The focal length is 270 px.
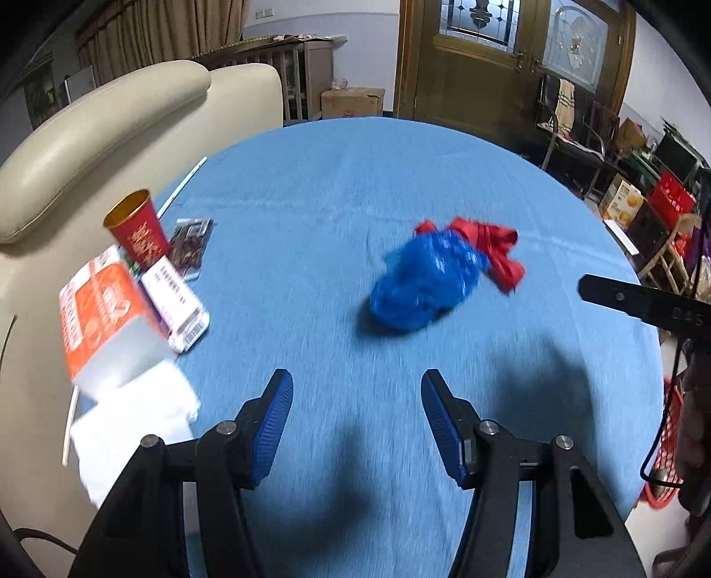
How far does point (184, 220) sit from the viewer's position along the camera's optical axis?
0.30 meters

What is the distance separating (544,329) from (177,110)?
2.169ft

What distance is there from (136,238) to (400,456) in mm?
325

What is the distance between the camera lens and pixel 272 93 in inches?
23.47

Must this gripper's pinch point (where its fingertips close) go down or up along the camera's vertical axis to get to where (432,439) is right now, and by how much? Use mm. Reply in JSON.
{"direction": "down", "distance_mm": 61}

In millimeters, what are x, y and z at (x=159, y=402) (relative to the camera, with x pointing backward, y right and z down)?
(-151, -141, 70)

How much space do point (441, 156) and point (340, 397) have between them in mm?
441

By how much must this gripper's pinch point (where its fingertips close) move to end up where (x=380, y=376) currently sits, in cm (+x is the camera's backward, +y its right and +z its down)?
(-6.9, 2.0, 1.9)

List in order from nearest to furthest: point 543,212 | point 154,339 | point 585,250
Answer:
point 154,339 < point 585,250 < point 543,212

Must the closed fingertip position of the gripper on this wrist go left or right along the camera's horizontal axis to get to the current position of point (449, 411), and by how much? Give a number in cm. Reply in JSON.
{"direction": "right", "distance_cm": 3.3}

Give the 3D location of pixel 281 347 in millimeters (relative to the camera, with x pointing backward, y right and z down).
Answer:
(-213, -59, 34)

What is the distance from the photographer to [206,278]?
25.5 cm

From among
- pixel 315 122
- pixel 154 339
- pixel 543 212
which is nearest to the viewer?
pixel 154 339

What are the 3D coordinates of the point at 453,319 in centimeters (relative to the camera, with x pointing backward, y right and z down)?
(-22.9, 8.7, 1.2)

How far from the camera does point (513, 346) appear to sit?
0.21 metres

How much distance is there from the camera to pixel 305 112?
5.163 ft

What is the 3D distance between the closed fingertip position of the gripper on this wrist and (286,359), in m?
0.09

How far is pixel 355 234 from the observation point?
11.42 inches

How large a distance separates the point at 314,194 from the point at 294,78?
1.76 m

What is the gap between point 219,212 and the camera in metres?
0.32

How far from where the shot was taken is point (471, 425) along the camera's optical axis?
0.250 ft

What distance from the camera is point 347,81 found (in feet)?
5.78

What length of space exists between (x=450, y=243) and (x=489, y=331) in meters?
0.09

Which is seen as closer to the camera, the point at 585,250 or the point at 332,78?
the point at 585,250

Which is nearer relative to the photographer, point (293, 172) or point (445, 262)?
point (445, 262)

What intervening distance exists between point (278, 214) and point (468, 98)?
249.0 cm

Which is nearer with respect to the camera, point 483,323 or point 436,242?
point 436,242
